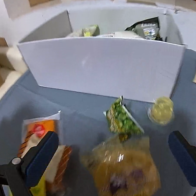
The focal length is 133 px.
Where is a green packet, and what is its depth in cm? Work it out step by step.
Position in the image: (123, 122)
Opposite edges: (109, 129), (131, 115)
Size in the image = √((131 - 109)² + (129 - 115)²) = 26 px
Real size ≈ 3.6 cm
Distance = focal length × real size / size in the image = 133 × 3.6 / 26 = 18.4 cm
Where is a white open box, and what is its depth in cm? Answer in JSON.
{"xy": [103, 70], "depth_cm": 19.9}
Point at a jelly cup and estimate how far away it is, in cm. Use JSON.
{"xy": [162, 113], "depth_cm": 19.7}
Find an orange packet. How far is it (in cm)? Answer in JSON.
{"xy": [39, 129], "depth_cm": 19.5}
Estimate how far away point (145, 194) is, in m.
0.119
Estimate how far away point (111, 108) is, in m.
0.186
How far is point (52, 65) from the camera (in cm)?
21.7
